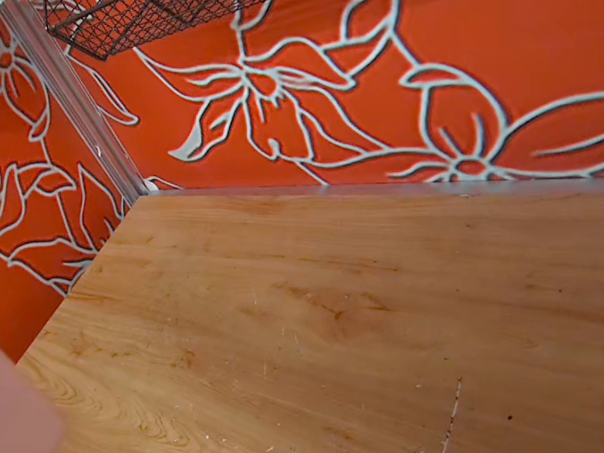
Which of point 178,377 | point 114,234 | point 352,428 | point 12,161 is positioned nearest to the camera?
point 352,428

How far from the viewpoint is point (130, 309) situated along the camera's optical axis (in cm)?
65.3

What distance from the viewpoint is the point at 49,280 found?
75.3 cm

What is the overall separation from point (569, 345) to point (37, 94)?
0.693m

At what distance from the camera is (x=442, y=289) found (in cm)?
52.1

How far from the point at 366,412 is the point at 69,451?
1.038 ft

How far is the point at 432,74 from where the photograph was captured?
56.9 cm

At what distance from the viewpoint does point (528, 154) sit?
1.926 ft

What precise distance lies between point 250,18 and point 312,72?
0.085 meters

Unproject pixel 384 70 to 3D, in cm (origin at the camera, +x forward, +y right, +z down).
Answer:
(58.4, 6.8, -13.7)

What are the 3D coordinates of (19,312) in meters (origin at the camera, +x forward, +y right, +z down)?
(0.708, -0.422, 0.117)

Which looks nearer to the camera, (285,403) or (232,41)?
(285,403)

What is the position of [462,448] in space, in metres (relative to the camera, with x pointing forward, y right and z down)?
(0.413, 0.106, 0.149)

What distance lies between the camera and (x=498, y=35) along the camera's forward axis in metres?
0.528

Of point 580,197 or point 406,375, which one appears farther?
point 580,197

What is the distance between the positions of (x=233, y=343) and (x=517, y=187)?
294 millimetres

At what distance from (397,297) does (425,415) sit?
117 millimetres

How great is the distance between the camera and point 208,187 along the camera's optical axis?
81.5 cm

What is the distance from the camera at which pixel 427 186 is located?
0.636m

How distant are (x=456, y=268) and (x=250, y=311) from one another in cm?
19.2

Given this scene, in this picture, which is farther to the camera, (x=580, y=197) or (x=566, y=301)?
(x=580, y=197)

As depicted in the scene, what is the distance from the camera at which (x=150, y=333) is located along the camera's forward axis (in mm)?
606

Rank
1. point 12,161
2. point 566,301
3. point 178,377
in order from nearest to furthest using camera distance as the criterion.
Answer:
point 566,301, point 178,377, point 12,161
